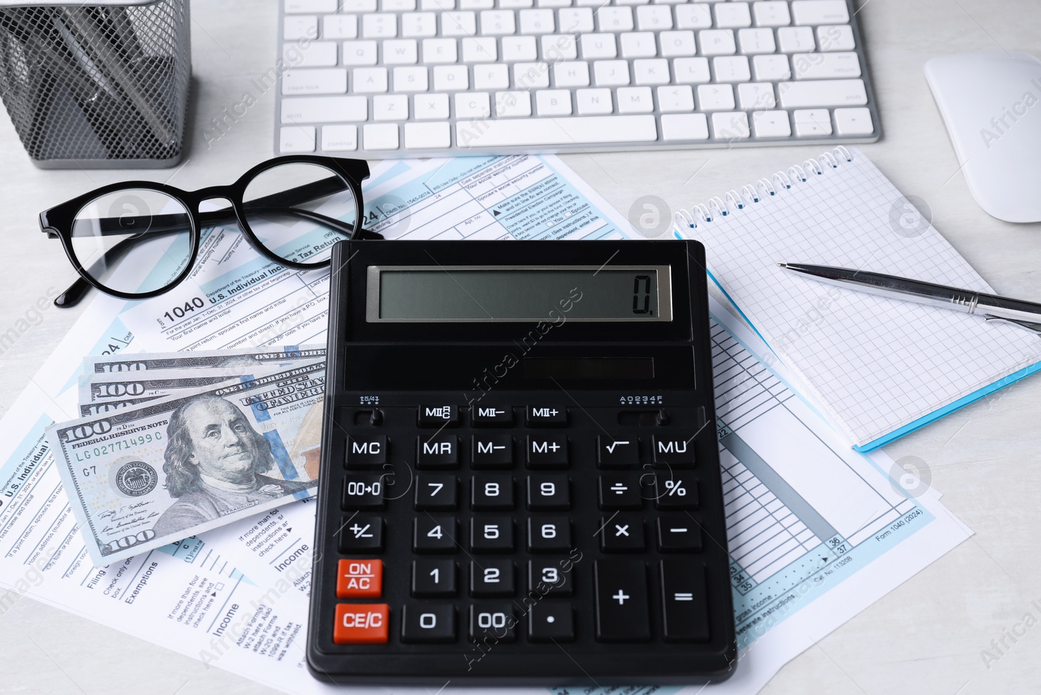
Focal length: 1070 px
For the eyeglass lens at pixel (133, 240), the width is 5.4 cm.
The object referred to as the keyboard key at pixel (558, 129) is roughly 9.4 cm long.
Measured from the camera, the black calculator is 40.8 cm away.
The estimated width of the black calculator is 15.1 cm.
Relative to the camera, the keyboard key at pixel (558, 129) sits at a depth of 50.0 cm.
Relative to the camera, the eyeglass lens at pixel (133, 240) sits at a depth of 48.0 cm.
